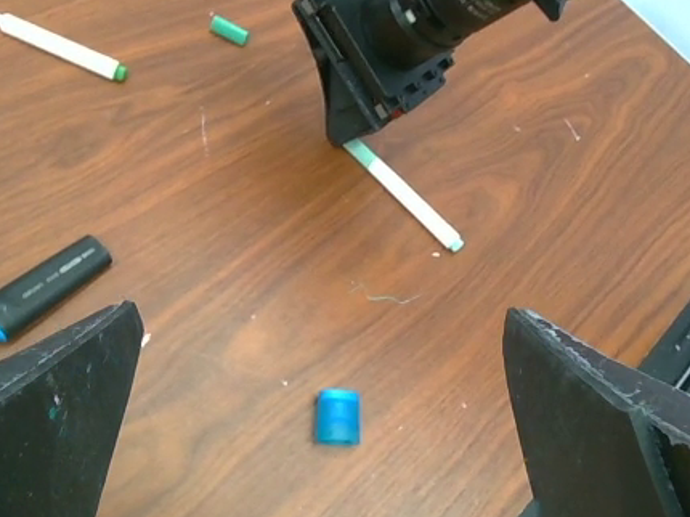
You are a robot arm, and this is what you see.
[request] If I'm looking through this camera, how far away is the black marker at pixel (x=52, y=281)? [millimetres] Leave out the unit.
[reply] 359
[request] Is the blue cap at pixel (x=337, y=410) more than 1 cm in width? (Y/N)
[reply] Y.
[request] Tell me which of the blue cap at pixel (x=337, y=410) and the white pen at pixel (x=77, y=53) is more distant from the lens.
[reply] white pen
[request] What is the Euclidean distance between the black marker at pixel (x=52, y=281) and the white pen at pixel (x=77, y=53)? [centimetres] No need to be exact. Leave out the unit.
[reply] 18
